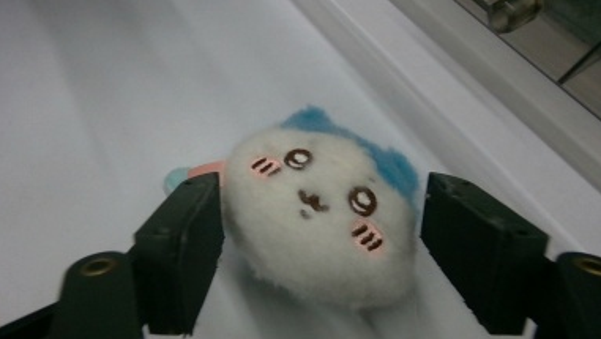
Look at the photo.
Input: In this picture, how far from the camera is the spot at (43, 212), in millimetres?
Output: 126 millimetres
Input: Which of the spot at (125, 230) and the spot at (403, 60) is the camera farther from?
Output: the spot at (403, 60)
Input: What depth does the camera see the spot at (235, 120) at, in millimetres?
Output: 143 millimetres
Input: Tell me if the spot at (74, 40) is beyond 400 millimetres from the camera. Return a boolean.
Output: false
